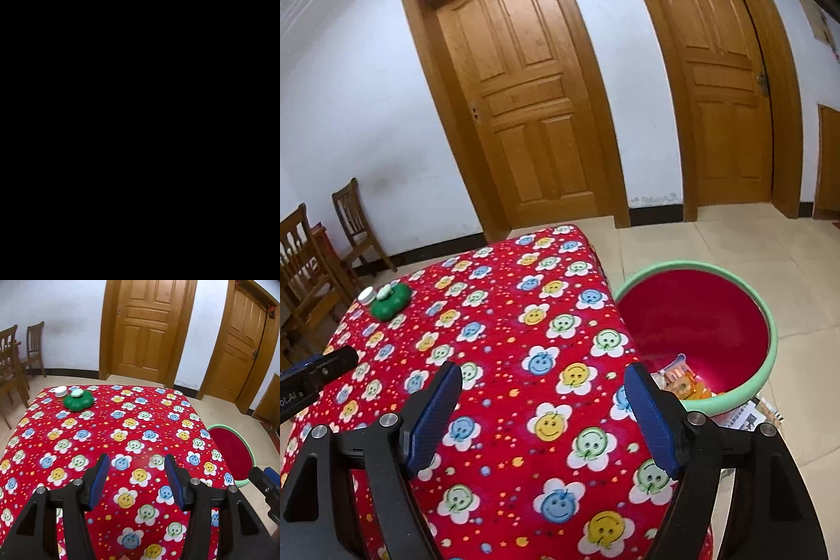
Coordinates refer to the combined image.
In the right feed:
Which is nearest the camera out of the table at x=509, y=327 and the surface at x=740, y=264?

table at x=509, y=327

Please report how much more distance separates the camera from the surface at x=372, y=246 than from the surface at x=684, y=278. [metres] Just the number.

1.54

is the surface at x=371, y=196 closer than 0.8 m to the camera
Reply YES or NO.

NO.

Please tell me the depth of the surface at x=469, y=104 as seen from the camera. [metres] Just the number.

1.42

